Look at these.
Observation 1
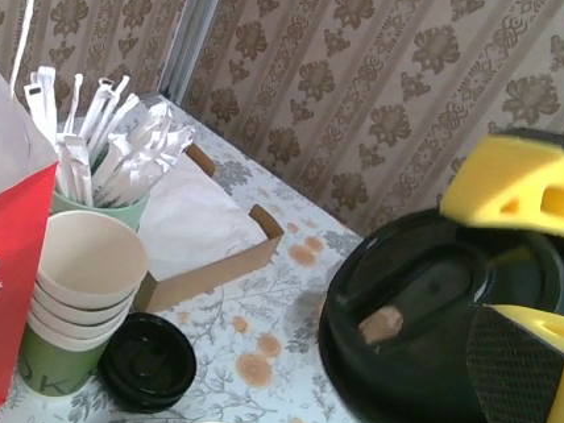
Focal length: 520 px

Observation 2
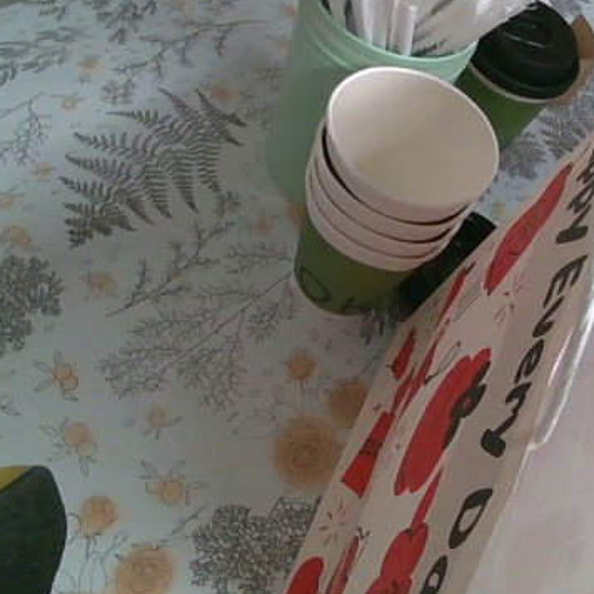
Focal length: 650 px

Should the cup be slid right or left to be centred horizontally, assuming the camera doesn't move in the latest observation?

left

